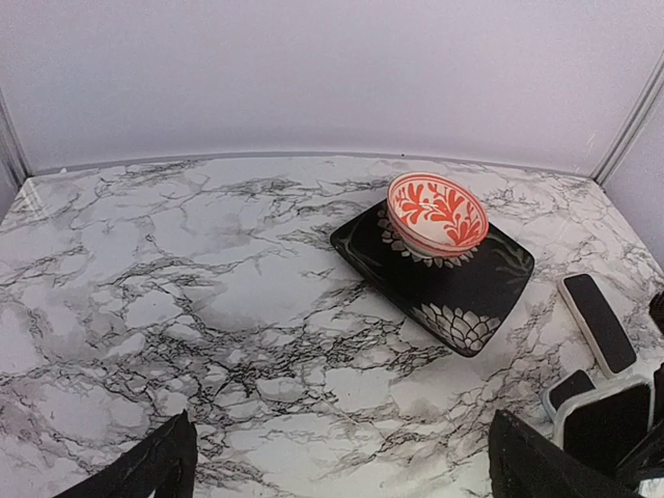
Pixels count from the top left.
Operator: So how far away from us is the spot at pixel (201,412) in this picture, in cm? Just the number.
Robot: 25.1
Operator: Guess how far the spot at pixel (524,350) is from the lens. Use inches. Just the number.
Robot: 13.1
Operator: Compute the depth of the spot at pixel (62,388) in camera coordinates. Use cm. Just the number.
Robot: 23.1
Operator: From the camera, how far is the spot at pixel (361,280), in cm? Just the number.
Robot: 36.3
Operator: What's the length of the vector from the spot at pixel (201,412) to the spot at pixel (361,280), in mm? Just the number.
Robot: 203
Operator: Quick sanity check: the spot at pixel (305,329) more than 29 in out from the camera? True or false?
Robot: false
